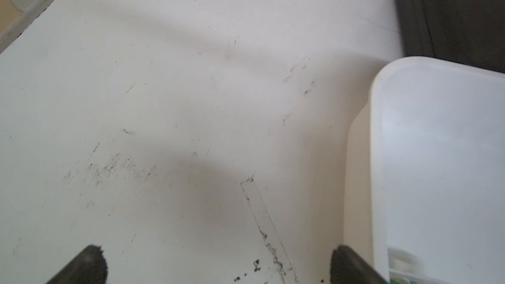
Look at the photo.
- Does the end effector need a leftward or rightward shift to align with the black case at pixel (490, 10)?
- The lateral correction needed for the black case at pixel (490, 10) is to the right.
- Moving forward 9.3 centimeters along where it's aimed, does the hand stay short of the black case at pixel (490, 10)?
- yes
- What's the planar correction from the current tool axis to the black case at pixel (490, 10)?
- The sideways and vertical offset from the gripper's axis to the black case at pixel (490, 10) is 25.6 centimeters to the right and 6.4 centimeters up.
